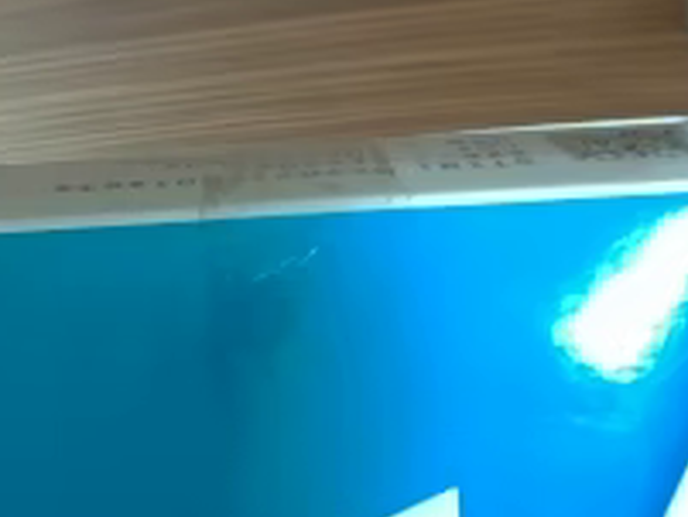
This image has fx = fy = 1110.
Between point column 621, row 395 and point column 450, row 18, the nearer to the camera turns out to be point column 621, row 395.
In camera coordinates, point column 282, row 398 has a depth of 68 millimeters.
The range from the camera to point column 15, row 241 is 66 millimeters.
